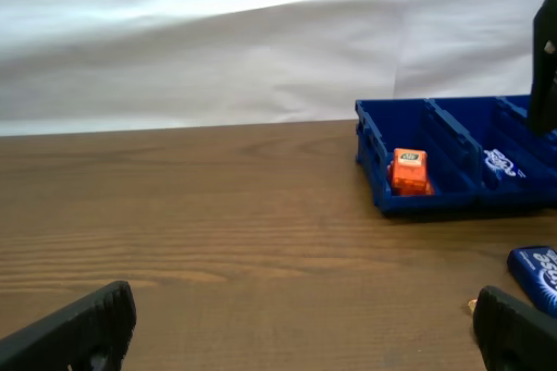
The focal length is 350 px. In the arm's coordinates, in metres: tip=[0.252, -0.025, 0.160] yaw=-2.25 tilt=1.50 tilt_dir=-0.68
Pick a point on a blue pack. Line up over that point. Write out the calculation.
Blue pack: at (500, 161)
Spot straight below the gripper: below the picture
Error right in the picture ~ 0.226 m
Error up in the picture ~ 0.329 m
Picture right, in the arm's axes = (cos(yaw), sin(yaw)) = (cos(-2.25), sin(-2.25)) = (-0.628, -0.778)
Picture up, in the arm's axes = (-sin(yaw), cos(yaw)) = (0.778, -0.628)
Move = error right * picture right + error up * picture up = 0.226 * (-0.628, -0.778) + 0.329 * (0.778, -0.628) = (0.114, -0.382) m
Target = tip + move = (0.252, -0.025) + (0.114, -0.382) = (0.366, -0.407) m
Distance to move = sqrt(0.114**2 + (-0.382)**2) = 0.399 m
Already lined up (within 0.02 m)? 0.399 >= 0.02, so no
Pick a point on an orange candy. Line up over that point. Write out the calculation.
Orange candy: at (410, 170)
Spot straight below the gripper: below the picture
Error right in the picture ~ 0.105 m
Error up in the picture ~ 0.280 m
Picture right, in the arm's axes = (cos(yaw), sin(yaw)) = (cos(-2.25), sin(-2.25)) = (-0.628, -0.778)
Picture up, in the arm's axes = (-sin(yaw), cos(yaw)) = (0.778, -0.628)
Move = error right * picture right + error up * picture up = 0.105 * (-0.628, -0.778) + 0.280 * (0.778, -0.628) = (0.152, -0.258) m
Target = tip + move = (0.252, -0.025) + (0.152, -0.258) = (0.404, -0.283) m
Distance to move = sqrt(0.152**2 + (-0.258)**2) = 0.299 m
Already lined up (within 0.02 m)? 0.299 >= 0.02, so no
